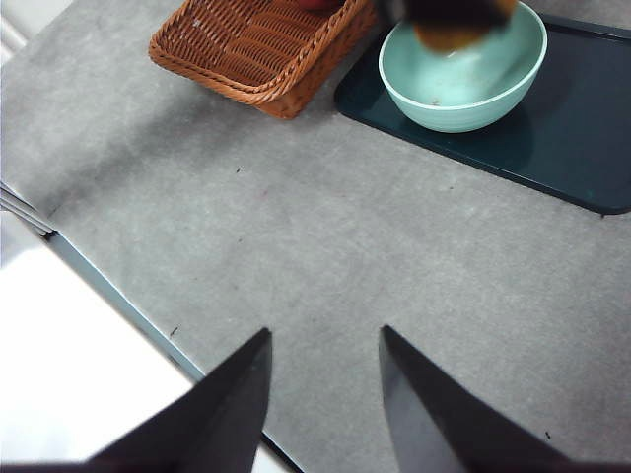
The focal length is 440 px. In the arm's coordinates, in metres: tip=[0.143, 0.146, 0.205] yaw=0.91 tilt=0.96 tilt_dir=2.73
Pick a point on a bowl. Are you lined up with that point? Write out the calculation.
Bowl: pixel (458, 91)
Where the gripper would land, going straight down: (424, 434)
Offset right in the image ~ 0.063 m
Offset up in the image ~ 0.268 m
Image right, in the arm's axes = (cos(yaw), sin(yaw)) = (cos(0.91), sin(0.91)) = (0.614, 0.790)
Image up, in the arm's axes = (-sin(yaw), cos(yaw)) = (-0.790, 0.614)
Move = offset right * image right + offset up * image up = 0.063 * (0.614, 0.790) + 0.268 * (-0.790, 0.614) = (-0.173, 0.214) m
Target = tip + move = (0.143, 0.146) + (-0.173, 0.214) = (-0.030, 0.360) m
Distance to move = sqrt((-0.173)**2 + 0.214**2) = 0.275 m
Lined up (within 0.02 m)? 0.275 >= 0.02, so no
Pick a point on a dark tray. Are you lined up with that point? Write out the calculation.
Dark tray: pixel (562, 145)
Where the gripper would land, going straight down: (424, 434)
Offset right in the image ~ 0.126 m
Offset up in the image ~ 0.193 m
Image right, in the arm's axes = (cos(yaw), sin(yaw)) = (cos(0.91), sin(0.91)) = (0.614, 0.790)
Image up, in the arm's axes = (-sin(yaw), cos(yaw)) = (-0.790, 0.614)
Move = offset right * image right + offset up * image up = 0.126 * (0.614, 0.790) + 0.193 * (-0.790, 0.614) = (-0.075, 0.218) m
Target = tip + move = (0.143, 0.146) + (-0.075, 0.218) = (0.068, 0.364) m
Distance to move = sqrt((-0.075)**2 + 0.218**2) = 0.231 m
Lined up (within 0.02 m)? 0.231 >= 0.02, so no
